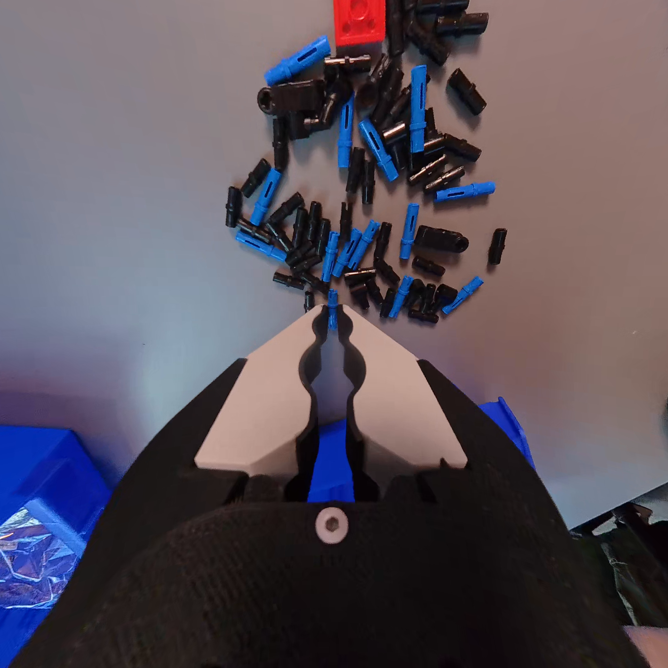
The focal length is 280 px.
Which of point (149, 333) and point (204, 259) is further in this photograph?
point (149, 333)

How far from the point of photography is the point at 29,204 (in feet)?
0.399

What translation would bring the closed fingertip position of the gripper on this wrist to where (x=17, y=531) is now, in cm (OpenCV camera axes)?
(-26.7, 18.1, 8.4)

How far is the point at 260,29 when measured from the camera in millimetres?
92

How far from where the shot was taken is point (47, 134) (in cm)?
10.8

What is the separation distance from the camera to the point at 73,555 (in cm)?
24.9

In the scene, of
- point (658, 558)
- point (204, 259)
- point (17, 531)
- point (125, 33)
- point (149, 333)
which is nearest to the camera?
point (125, 33)

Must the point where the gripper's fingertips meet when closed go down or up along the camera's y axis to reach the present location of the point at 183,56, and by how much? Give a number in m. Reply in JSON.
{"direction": "up", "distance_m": 0.080}

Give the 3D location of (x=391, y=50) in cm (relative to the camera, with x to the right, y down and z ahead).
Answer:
(1.9, -9.4, 9.3)

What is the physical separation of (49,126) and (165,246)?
53mm

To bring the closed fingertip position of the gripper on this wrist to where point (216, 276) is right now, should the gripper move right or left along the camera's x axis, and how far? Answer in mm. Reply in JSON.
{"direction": "left", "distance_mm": 60}

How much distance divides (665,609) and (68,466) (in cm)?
166.9

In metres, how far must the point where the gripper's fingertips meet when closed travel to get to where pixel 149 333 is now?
0.108

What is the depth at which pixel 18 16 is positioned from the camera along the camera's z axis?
90 millimetres

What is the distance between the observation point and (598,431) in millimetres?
220

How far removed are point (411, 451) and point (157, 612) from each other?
53mm

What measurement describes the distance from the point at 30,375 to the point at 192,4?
217mm

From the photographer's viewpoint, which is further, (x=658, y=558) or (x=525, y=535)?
(x=658, y=558)

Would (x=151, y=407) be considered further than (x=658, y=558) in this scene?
No

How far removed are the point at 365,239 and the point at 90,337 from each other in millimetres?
166

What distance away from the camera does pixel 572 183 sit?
120mm

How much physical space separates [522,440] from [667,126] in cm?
14.0

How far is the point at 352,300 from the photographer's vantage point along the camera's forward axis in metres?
0.151

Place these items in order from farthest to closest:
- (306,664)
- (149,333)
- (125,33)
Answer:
(149,333), (125,33), (306,664)

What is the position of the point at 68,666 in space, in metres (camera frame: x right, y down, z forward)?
(-0.034, 0.043, 0.036)

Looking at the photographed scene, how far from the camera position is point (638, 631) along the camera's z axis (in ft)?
1.246

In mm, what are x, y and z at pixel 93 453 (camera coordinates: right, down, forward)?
(-195, 97, 228)
